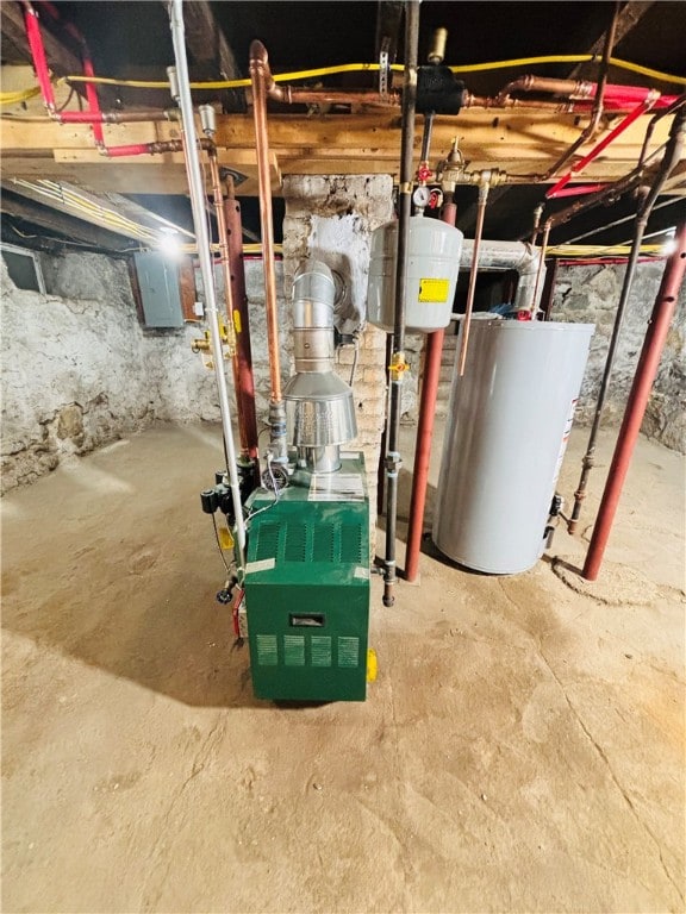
Q1. which is deeper the point at (451, 676) or the white water heater tank at (507, 442)
A1. That would be the white water heater tank at (507, 442).

Q2. Estimate depth: the grey electrical panel at (158, 289). (in meters)
A2. It's about 3.86m away.

Q3. Between the point at (593, 651) and the point at (328, 1), what's closest to the camera?
A3. The point at (328, 1) is the nearer one.

